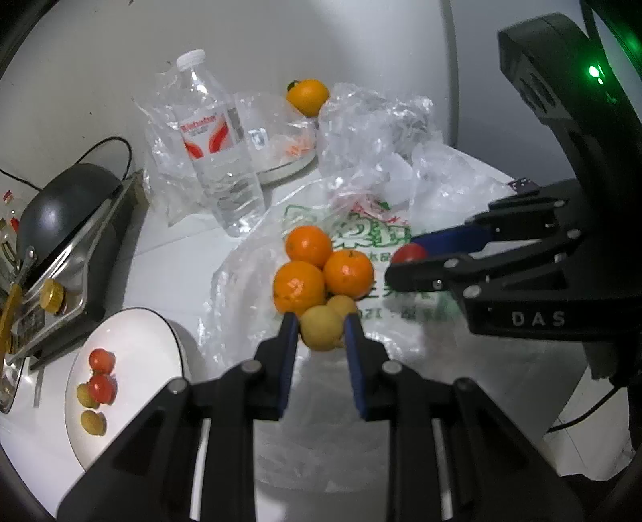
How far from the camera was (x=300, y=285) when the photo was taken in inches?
6.68

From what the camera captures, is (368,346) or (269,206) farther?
(269,206)

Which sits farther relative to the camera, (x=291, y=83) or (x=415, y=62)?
(x=415, y=62)

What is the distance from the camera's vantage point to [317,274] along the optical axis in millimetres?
179

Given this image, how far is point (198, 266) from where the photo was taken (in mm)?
267

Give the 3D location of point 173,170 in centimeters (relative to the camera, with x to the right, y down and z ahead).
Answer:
(-19.7, -12.0, 27.6)

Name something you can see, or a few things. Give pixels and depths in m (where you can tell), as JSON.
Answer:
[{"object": "white plate", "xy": [133, 353], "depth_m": 0.176}, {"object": "clear plastic bag", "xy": [361, 225]}, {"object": "tomato", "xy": [409, 253]}, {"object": "water bottle", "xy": [219, 161]}, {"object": "small yellow fruit", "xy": [321, 327], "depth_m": 0.117}]

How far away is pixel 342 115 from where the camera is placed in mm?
231

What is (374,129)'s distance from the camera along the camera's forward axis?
233mm

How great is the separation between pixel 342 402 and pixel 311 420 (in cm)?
2.4

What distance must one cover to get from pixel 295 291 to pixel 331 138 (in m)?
0.17

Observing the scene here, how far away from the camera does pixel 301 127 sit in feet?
1.15

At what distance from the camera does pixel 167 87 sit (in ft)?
0.88

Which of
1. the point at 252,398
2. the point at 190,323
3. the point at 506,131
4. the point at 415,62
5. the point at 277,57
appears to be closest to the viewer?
the point at 252,398

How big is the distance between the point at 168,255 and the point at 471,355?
14.14 inches

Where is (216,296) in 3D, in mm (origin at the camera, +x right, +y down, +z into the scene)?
(-71, 25, 157)

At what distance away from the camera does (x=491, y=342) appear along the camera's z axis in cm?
14.5

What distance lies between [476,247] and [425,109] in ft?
0.58
